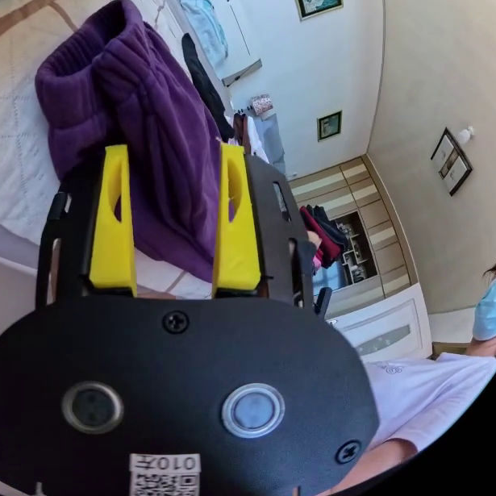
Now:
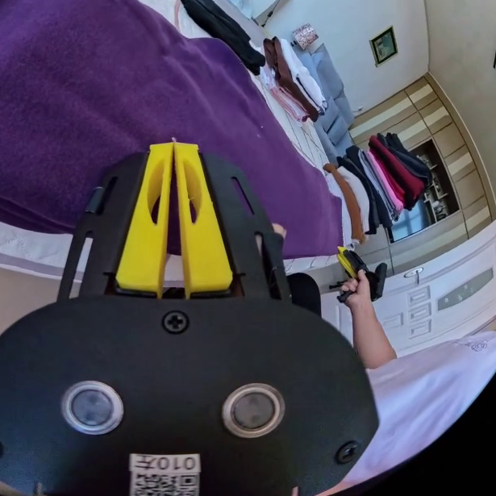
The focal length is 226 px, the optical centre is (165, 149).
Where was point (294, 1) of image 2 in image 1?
[261, 71]
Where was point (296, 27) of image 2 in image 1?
[255, 95]
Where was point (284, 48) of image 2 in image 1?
[247, 124]
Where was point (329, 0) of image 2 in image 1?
[292, 78]
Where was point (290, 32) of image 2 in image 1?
[249, 98]
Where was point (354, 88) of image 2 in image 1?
[293, 156]
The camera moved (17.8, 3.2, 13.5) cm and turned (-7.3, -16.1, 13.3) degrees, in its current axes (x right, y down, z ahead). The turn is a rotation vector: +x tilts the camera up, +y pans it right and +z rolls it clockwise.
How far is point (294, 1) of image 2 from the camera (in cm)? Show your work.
Match in image 1: (261, 71)
Lens distortion: too large to triangulate
Estimated depth ≈ 224.9 cm
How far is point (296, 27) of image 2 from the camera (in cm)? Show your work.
Match in image 1: (255, 95)
Lens distortion: too large to triangulate
Estimated depth ≈ 255.7 cm
